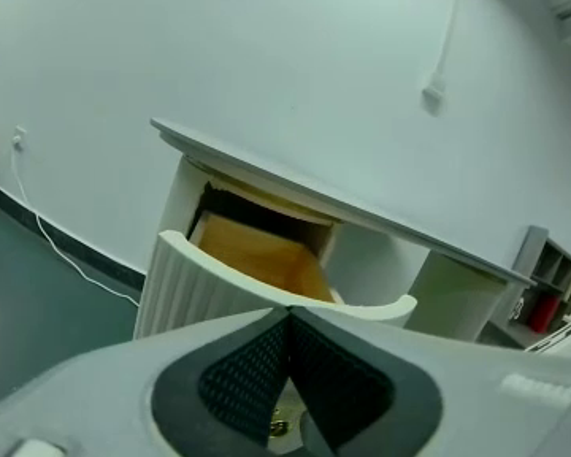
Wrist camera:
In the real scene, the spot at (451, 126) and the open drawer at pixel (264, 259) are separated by 995 mm, point to point.
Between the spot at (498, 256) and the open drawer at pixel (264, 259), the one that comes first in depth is the open drawer at pixel (264, 259).
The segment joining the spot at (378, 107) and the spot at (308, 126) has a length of 298 mm.
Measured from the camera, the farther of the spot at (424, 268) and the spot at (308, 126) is the spot at (308, 126).
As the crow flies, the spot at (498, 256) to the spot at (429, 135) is 848 mm.
